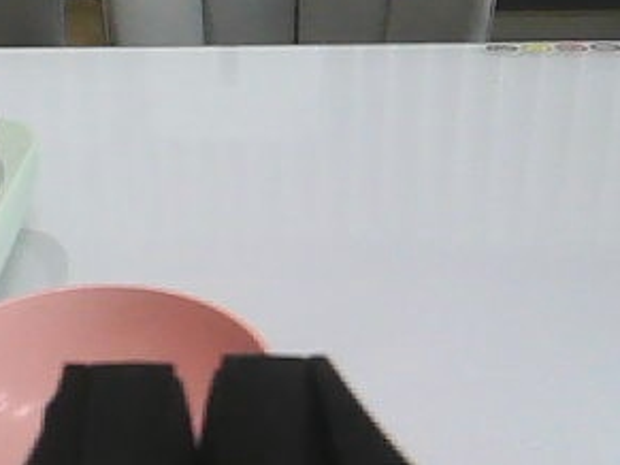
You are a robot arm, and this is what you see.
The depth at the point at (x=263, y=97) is 0.775m.
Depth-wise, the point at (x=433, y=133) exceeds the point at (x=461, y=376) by 0.247m.
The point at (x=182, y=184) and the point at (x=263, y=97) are 0.165m apart.
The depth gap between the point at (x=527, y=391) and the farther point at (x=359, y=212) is 0.147m.
